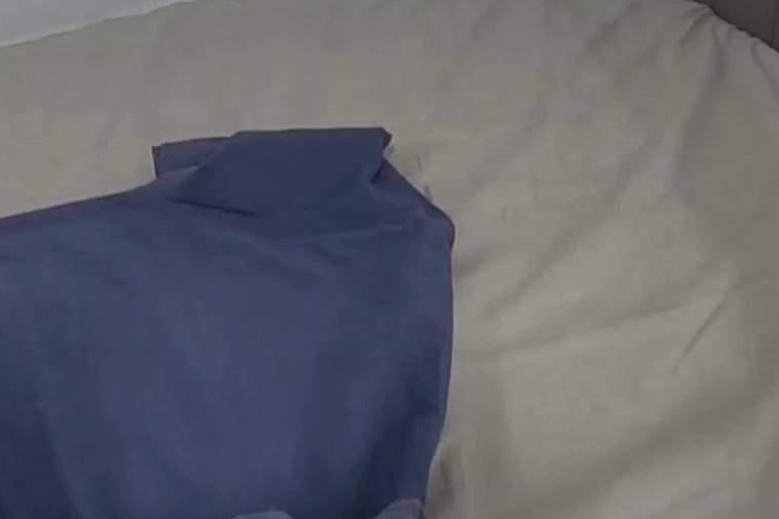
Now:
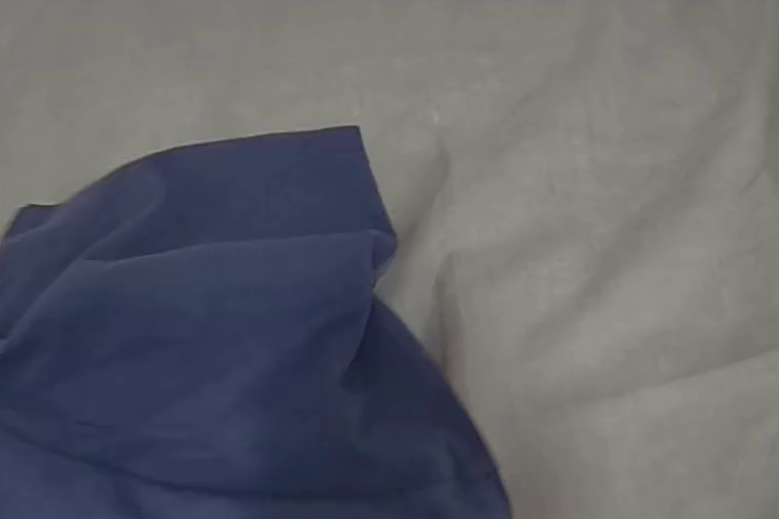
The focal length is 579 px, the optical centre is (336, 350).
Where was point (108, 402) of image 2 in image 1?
[212, 353]
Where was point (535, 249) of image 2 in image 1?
[492, 256]
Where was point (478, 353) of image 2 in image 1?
[452, 318]
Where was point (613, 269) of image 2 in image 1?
[547, 265]
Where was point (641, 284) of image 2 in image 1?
[568, 273]
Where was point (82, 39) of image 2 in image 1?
[158, 128]
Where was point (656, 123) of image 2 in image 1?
[587, 167]
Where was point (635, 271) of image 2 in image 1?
[563, 265]
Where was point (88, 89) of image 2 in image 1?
hidden
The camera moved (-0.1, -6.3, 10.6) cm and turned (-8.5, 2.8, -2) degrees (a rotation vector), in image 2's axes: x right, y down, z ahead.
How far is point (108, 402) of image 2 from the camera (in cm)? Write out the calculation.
Same point in image 1: (212, 353)
Lens distortion: too large to triangulate
Depth by eye ≈ 18.6 cm
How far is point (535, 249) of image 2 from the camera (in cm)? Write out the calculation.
Same point in image 1: (492, 256)
Lens distortion: too large to triangulate
Depth by eye ≈ 22.7 cm
